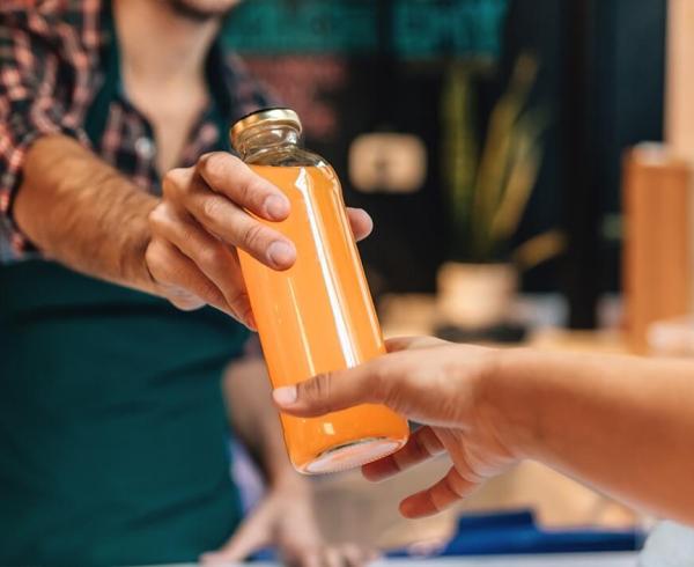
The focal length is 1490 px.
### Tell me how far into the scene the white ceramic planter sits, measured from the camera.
Roughly 2.46 m

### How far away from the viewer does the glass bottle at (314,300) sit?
Roughly 0.75 m

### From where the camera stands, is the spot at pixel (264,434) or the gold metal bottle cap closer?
The gold metal bottle cap

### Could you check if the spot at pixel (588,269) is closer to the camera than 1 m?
No

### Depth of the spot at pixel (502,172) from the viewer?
Roughly 2.70 m

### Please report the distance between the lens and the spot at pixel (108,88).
Roughly 1.28 m

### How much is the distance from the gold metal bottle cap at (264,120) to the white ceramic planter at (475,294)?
Roughly 1.72 m

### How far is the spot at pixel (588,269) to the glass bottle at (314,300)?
Roughly 1.90 m

